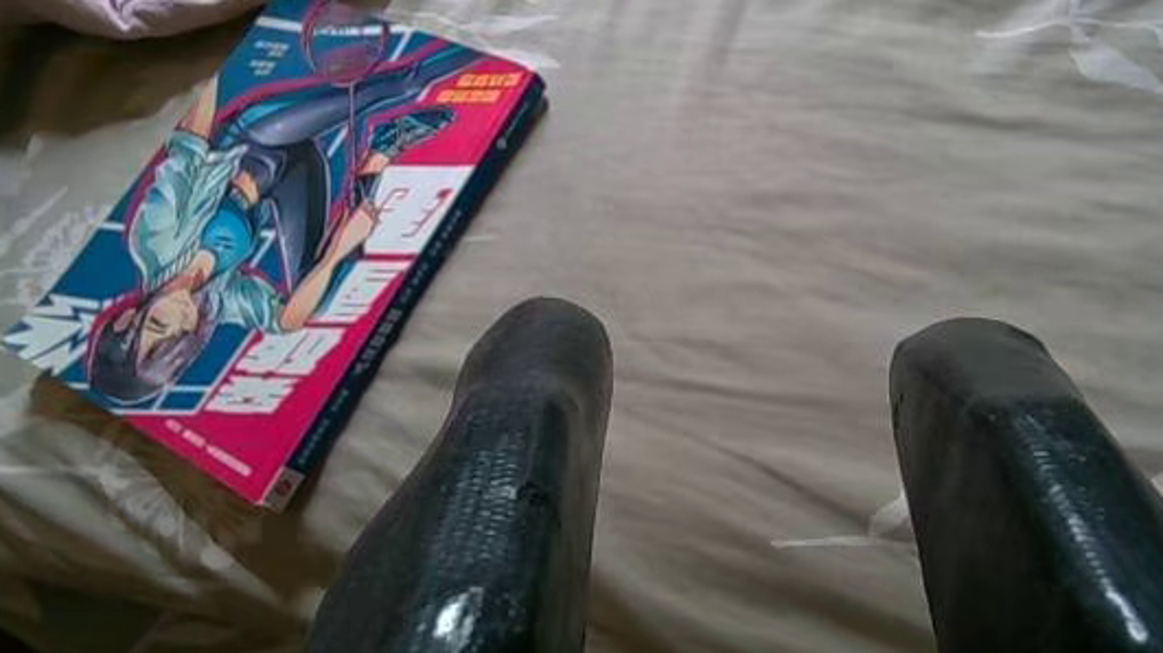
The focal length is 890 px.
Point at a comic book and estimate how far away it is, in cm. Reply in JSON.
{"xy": [290, 253], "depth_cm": 36.4}
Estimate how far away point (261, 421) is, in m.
0.34
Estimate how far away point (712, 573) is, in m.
0.30
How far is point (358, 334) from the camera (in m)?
0.34
